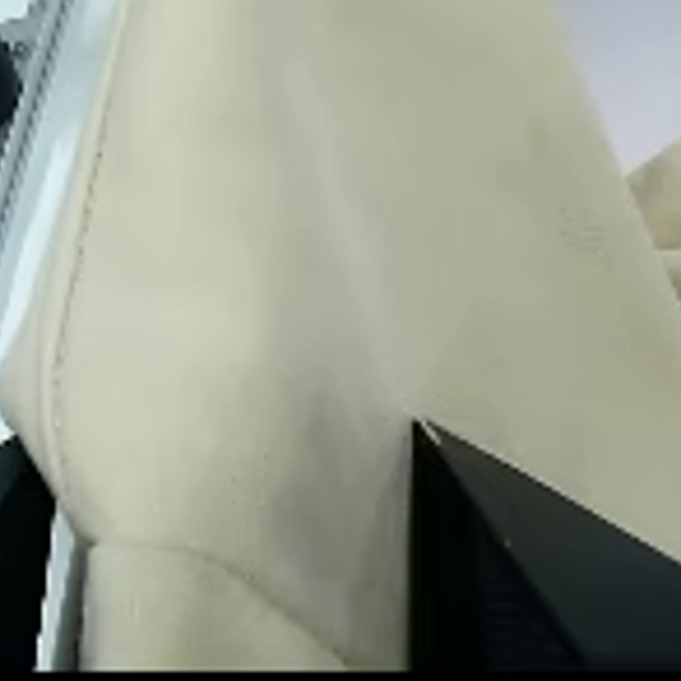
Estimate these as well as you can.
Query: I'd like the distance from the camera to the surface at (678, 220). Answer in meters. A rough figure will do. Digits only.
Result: 0.44
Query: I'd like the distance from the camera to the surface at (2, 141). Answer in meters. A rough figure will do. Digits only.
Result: 0.60
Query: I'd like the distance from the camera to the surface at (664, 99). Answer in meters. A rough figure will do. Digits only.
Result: 0.50
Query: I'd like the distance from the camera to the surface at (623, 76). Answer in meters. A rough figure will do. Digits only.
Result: 0.52
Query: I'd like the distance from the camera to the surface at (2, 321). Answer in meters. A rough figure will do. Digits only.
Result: 0.52
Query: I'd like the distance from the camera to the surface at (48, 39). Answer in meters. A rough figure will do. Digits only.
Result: 0.68
